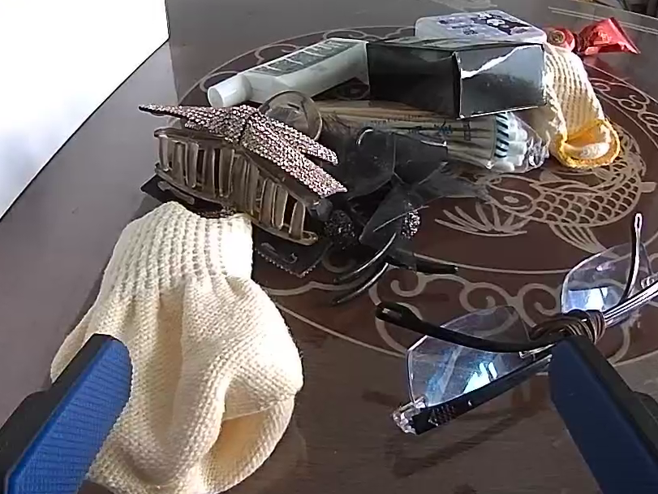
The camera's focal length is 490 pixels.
line length the black box at pixel (454, 78) to the white container at pixel (329, 63):
10 centimeters
the black box at pixel (454, 78) grip opening:
4 centimeters
farther from lens, the white container at pixel (329, 63) or the black box at pixel (454, 78):
The white container
estimated depth of the cream knit glove at pixel (216, 357):
11 centimeters
